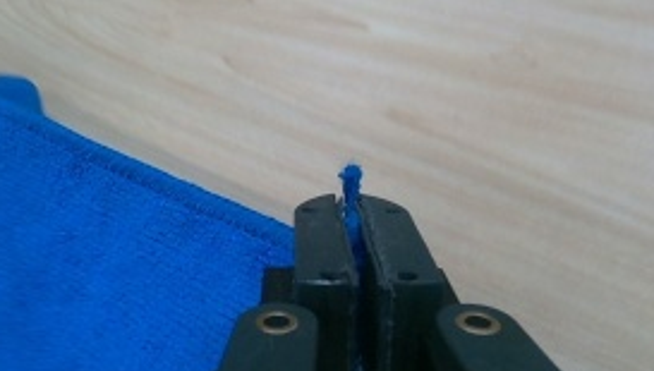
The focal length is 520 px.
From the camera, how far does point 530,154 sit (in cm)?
21.3

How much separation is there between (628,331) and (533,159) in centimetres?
7.4

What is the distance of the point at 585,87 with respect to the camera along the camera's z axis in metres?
0.23

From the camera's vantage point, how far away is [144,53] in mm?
273

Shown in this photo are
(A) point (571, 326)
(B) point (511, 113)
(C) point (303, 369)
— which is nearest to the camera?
(C) point (303, 369)

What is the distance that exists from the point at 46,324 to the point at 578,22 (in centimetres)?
27.1

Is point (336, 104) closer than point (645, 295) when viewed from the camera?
No

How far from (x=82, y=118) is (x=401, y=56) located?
6.14 inches

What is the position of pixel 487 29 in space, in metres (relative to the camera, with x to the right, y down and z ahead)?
(0.079, -0.077, 0.265)

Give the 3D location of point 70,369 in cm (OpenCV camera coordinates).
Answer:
(-8.8, 6.3, 17.1)

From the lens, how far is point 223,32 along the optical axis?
0.28 meters

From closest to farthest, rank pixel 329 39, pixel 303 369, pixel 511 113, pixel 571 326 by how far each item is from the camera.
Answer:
1. pixel 303 369
2. pixel 571 326
3. pixel 511 113
4. pixel 329 39

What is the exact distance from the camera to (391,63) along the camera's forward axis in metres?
0.25

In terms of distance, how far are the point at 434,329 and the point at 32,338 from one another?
0.536 feet

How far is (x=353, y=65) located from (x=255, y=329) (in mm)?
204

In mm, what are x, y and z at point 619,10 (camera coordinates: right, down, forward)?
(145, -87, 267)

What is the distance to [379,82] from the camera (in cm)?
24.6

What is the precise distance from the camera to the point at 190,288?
0.17 meters

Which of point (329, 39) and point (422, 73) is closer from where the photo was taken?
point (422, 73)

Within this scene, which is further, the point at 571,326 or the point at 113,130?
the point at 113,130

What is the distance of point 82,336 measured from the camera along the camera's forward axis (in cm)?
17.5

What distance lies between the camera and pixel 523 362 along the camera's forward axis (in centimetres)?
6.1

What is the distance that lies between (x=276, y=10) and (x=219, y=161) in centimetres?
10.9
